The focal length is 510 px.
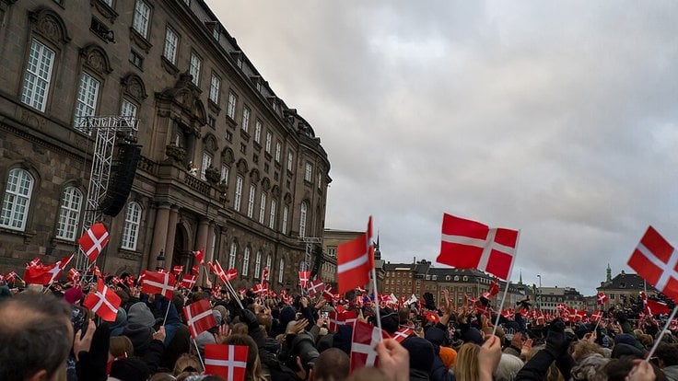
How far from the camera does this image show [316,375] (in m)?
3.59

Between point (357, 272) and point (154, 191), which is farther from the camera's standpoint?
point (154, 191)

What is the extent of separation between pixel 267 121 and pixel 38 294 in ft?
160

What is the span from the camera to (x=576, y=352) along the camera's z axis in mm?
6125

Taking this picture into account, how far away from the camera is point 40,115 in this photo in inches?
852

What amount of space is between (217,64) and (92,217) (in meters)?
19.8

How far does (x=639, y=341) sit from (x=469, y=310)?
344 cm

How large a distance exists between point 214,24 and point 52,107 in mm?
19475

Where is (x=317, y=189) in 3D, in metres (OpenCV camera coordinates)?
(-2.64, -0.17, 62.47)

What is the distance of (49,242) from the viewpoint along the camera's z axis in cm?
2183

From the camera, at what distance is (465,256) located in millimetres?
5387

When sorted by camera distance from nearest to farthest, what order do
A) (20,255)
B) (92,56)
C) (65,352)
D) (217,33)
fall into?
(65,352)
(20,255)
(92,56)
(217,33)

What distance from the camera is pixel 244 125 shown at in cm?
4447

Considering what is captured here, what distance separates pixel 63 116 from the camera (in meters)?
22.9

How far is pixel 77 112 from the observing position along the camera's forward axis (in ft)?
78.4

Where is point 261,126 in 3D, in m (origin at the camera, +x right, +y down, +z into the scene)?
(-7.42, -6.11, 48.78)

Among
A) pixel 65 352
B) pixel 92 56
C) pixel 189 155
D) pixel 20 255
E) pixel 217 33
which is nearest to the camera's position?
pixel 65 352

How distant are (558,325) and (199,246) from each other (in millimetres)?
30342

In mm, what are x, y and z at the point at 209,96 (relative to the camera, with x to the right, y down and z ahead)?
(-9545, -6964, 37719)

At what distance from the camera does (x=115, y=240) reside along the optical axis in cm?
2569

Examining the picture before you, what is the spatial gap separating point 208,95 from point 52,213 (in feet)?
57.4

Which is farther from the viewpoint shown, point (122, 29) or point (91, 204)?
point (122, 29)

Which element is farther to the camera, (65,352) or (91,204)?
(91,204)
